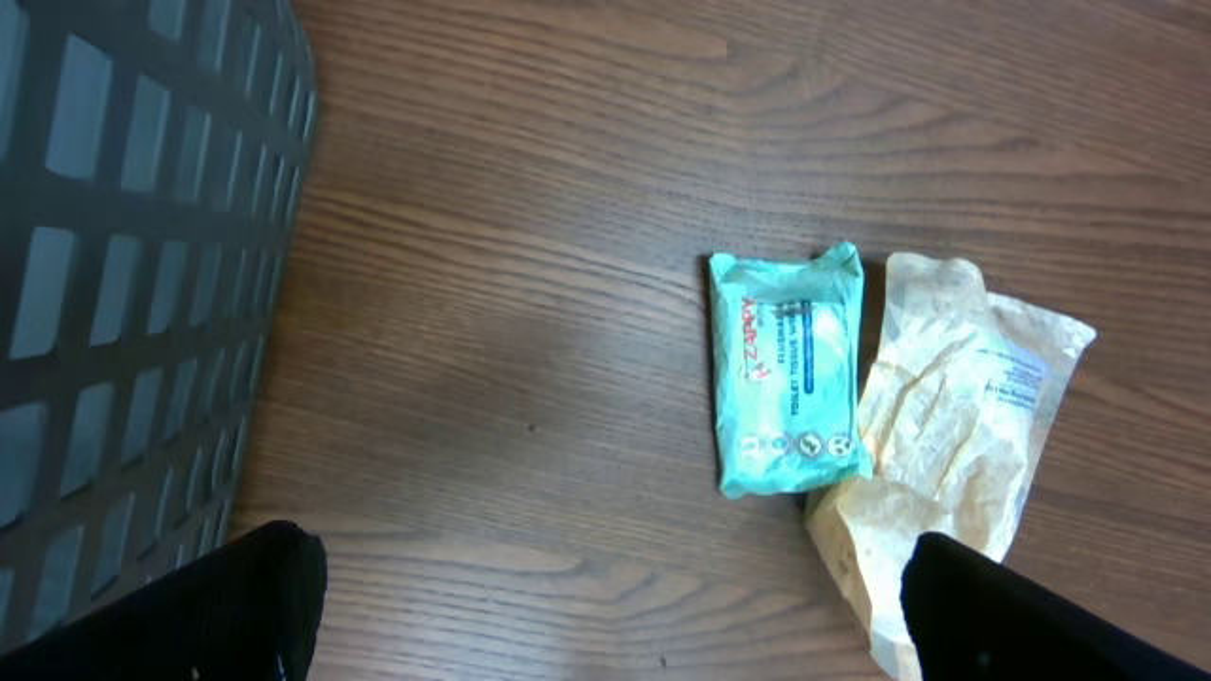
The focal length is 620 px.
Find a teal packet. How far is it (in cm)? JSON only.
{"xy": [784, 303], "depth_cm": 30.9}
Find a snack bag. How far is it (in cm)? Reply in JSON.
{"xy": [973, 367], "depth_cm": 29.9}
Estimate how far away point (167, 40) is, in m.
0.141
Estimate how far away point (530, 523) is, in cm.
32.9
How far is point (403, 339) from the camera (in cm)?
31.4
